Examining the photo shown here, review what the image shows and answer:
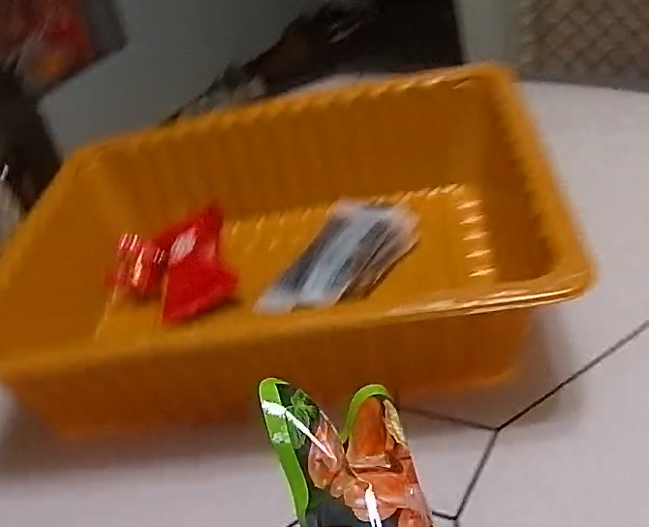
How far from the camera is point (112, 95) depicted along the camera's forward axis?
227.4cm

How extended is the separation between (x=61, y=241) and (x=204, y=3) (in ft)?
7.720

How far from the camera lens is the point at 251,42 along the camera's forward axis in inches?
108.58

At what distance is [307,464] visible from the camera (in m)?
0.144

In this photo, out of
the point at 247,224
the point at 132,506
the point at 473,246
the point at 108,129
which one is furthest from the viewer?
the point at 108,129

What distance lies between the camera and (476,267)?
34.6 cm

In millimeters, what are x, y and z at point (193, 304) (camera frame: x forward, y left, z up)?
(363, 66, -20)

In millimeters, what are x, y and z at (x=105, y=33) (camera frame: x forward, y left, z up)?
(2200, 711, 760)

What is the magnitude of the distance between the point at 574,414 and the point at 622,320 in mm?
60

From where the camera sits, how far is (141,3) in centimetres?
227.7

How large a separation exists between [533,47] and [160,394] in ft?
3.194

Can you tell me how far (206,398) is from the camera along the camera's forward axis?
0.973 ft

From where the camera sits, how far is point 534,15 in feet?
3.469

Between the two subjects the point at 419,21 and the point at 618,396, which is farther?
the point at 419,21

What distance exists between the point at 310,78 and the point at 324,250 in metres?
2.474

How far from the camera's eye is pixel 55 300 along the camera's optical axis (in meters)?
0.365

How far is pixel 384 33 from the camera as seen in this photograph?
2.979 metres

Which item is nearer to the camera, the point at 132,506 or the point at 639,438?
the point at 639,438

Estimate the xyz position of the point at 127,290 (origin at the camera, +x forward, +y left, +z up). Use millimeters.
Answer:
(399, 111, -13)

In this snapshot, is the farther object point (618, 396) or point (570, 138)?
point (570, 138)

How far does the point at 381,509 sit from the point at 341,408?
0.547 ft

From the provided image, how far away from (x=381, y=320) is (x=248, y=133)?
0.699 ft

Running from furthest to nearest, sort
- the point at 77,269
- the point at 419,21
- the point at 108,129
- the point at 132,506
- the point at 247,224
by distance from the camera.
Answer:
the point at 419,21, the point at 108,129, the point at 247,224, the point at 77,269, the point at 132,506
